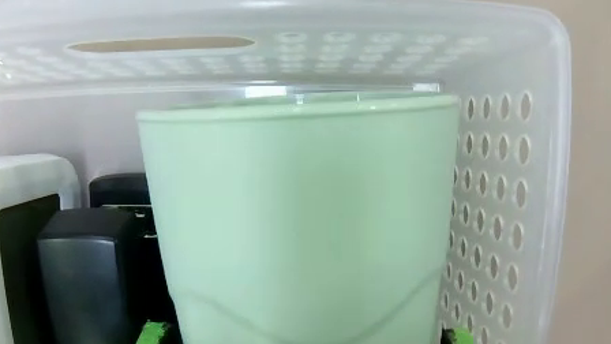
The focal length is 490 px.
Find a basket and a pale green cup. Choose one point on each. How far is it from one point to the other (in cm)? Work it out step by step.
Basket: pixel (41, 55), depth ≈ 13.6 cm
Pale green cup: pixel (302, 205), depth ≈ 8.7 cm
Difference across the image ≈ 8.8 cm
Depth difference = 13.6 - 8.7 = 4.9 cm
Distance = √(difference across the image² + depth difference²) = √(8.8² + 4.9²) = 10.1 cm
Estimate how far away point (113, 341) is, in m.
0.140
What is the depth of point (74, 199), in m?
0.181
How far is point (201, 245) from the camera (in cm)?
9.5
